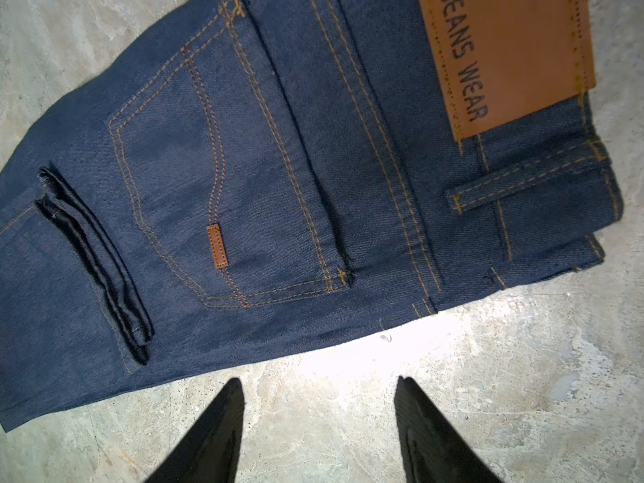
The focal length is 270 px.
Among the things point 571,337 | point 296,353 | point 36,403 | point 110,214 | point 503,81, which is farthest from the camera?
point 36,403

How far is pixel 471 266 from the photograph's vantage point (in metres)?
0.142

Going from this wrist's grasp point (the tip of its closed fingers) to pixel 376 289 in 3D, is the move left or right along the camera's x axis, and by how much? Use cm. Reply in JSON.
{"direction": "right", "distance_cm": 3.5}

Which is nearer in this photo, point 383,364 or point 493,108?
point 493,108

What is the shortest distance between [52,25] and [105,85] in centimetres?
9.4

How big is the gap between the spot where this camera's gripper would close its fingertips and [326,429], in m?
0.141

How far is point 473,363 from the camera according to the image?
16.7 centimetres

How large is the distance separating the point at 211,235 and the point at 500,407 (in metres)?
0.212

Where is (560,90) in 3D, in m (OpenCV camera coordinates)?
(0.104, -0.062, 0.122)

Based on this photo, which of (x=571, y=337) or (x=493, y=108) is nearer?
(x=493, y=108)

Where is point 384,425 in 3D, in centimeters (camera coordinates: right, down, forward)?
(4.4, 12.1, 19.3)

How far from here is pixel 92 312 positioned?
0.258 metres

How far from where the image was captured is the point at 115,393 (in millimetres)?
276

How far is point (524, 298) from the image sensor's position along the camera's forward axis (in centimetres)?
15.3

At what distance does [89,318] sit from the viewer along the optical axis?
0.261 metres

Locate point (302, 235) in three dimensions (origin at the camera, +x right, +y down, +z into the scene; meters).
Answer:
(-0.012, -0.004, 0.170)

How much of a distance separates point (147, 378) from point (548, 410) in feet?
1.023

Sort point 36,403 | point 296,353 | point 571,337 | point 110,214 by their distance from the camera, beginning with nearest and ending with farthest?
point 571,337
point 296,353
point 110,214
point 36,403

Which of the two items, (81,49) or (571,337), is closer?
(571,337)

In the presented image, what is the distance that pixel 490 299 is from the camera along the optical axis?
0.158 meters

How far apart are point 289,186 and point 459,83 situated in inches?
3.92

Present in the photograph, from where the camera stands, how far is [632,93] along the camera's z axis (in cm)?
12.4

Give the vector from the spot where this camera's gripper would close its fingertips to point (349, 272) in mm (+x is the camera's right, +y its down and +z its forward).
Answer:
(19, -33, 68)

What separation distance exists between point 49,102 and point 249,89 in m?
0.213

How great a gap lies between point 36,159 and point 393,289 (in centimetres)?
31.6

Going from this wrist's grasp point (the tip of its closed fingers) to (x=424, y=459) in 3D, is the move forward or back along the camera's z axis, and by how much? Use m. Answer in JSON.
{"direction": "back", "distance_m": 0.022}

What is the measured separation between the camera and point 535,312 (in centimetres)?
15.2
